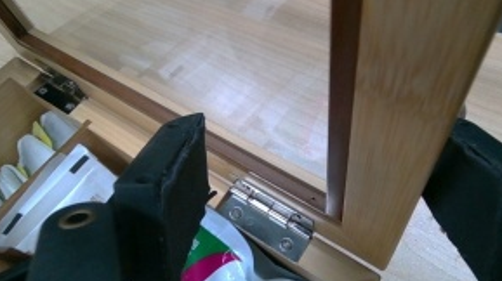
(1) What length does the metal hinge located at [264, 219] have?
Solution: 3.7 centimeters
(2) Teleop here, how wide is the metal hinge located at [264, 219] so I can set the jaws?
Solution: 1.6 centimeters
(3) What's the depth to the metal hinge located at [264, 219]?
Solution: 14.5 centimeters
